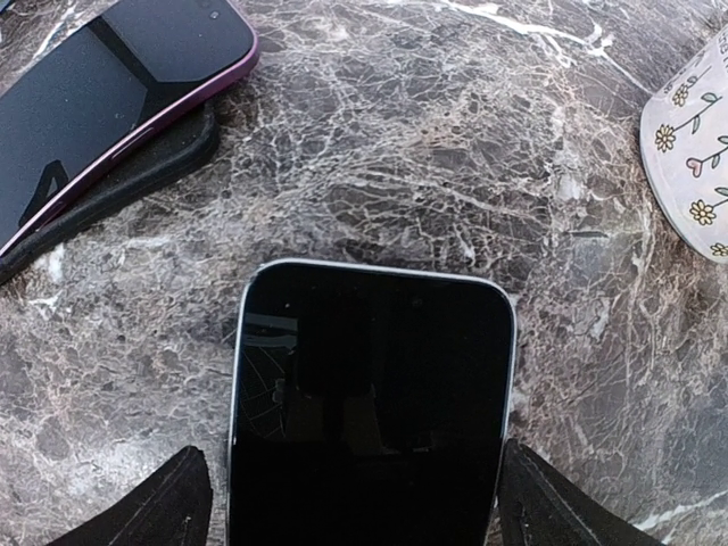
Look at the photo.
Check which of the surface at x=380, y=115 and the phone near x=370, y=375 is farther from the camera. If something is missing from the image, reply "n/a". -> The surface at x=380, y=115.
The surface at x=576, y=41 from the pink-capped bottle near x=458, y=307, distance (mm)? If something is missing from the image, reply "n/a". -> n/a
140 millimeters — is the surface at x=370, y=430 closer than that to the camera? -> Yes.
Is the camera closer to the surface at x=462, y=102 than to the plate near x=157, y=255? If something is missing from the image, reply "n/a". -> n/a
